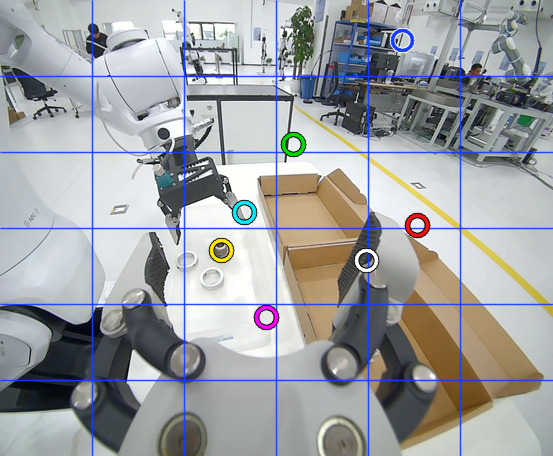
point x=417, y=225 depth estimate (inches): 67.9
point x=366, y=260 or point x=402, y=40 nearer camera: point x=366, y=260
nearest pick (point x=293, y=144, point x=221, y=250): point x=221, y=250
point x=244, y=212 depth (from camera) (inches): 24.9
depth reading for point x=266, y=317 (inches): 15.5
